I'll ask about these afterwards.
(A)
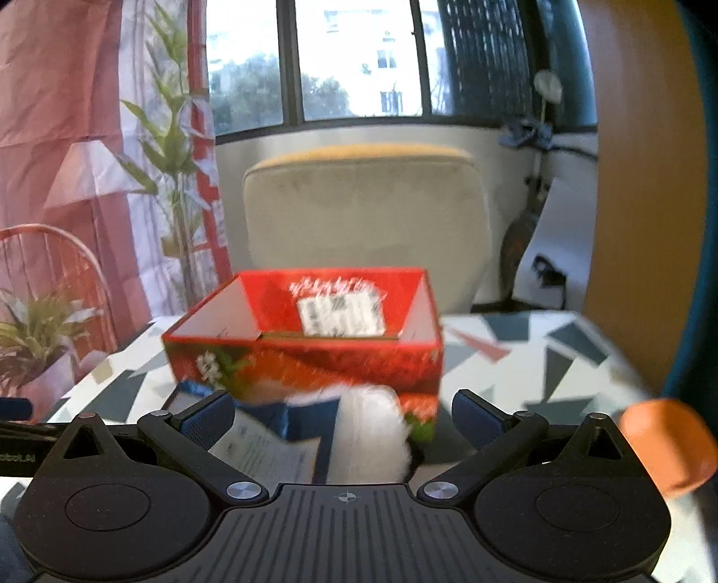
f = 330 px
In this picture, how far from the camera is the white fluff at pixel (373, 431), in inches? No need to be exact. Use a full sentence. As far as I can tell, the white fluff at pixel (373, 431) is 9 inches from the camera.
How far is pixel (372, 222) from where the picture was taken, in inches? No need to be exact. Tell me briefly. The depth of pixel (372, 222) is 21 inches.
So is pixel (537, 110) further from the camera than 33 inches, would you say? yes
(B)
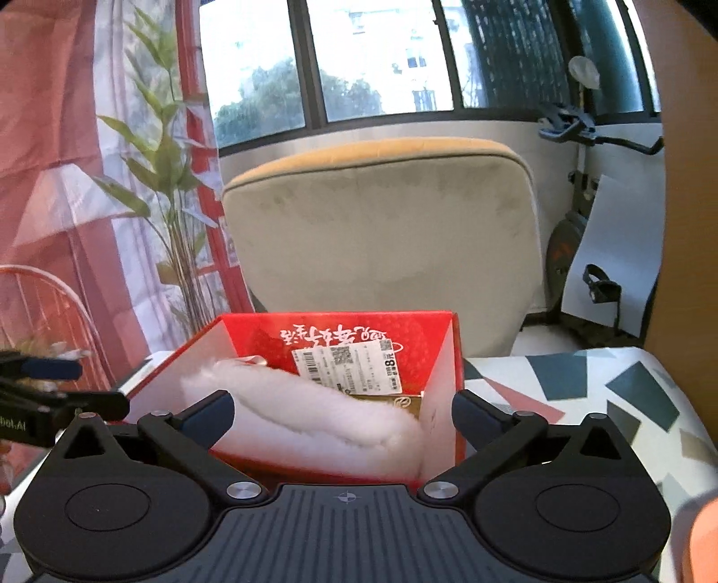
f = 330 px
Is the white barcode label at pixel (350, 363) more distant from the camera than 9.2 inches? yes
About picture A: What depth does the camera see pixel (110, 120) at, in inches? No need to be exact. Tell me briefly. Looking through the camera, pixel (110, 120) is about 19 inches away.
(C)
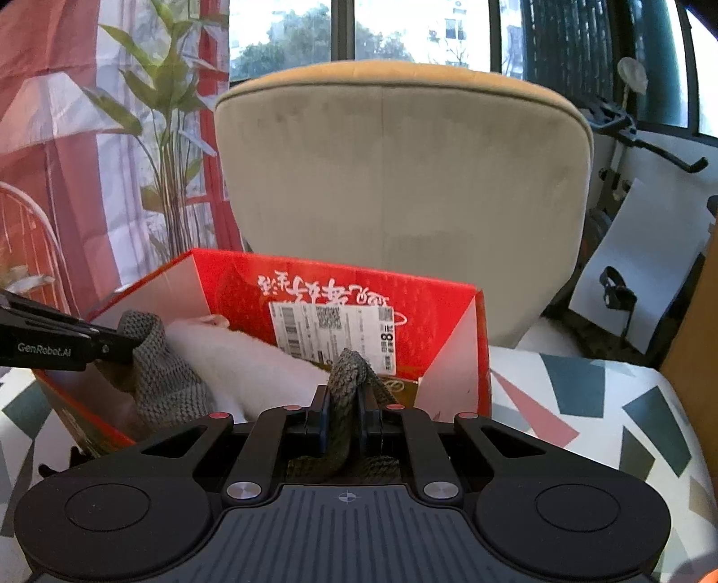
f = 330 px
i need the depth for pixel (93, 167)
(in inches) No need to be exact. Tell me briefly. Pixel (93, 167) sits 17 inches from the camera.
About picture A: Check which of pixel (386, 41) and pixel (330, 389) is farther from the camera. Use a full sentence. Of pixel (386, 41) and pixel (330, 389), the camera is farther from pixel (386, 41).
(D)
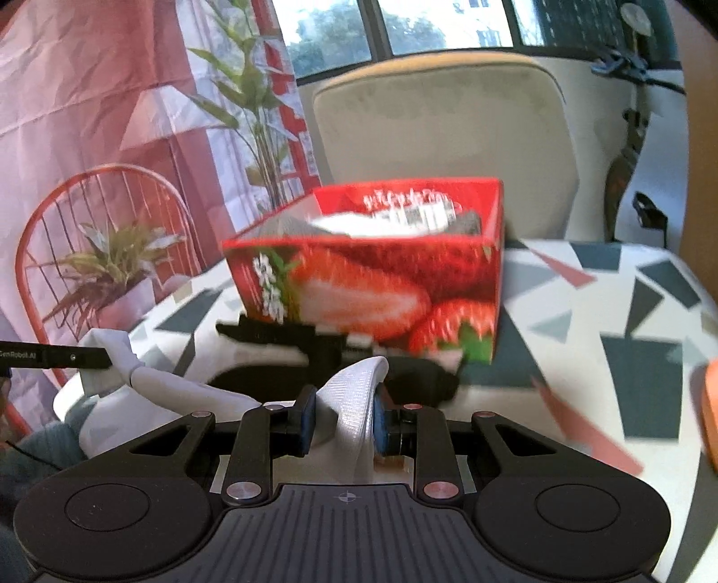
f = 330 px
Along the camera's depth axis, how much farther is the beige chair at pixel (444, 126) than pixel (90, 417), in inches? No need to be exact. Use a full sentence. How much farther the beige chair at pixel (444, 126) is than pixel (90, 417) from the camera: 3 inches.
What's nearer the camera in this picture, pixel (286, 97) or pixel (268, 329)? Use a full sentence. Between pixel (286, 97) and pixel (268, 329), the one that comes first in depth is pixel (268, 329).
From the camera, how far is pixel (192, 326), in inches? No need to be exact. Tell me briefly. Pixel (192, 326) lies at roughly 20 inches from the camera.
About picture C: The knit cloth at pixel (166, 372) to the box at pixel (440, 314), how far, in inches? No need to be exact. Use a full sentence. The knit cloth at pixel (166, 372) and the box at pixel (440, 314) are 9 inches apart.
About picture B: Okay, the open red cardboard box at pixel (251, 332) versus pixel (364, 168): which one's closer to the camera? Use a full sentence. Checking the open red cardboard box at pixel (251, 332) against pixel (364, 168), the one with less depth is pixel (364, 168).
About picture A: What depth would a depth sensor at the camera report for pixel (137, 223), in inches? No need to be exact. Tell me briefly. The camera sees pixel (137, 223) at a depth of 25 inches.
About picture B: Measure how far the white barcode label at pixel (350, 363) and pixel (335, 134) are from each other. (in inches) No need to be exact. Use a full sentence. The actual distance between the white barcode label at pixel (350, 363) and pixel (335, 134) is close to 54 inches.
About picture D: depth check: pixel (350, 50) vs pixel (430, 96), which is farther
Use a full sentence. Depth comparison of pixel (350, 50) and pixel (430, 96): the farther is pixel (350, 50).
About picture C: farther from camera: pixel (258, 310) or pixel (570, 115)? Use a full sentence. Looking at pixel (258, 310) and pixel (570, 115), the one further back is pixel (258, 310).
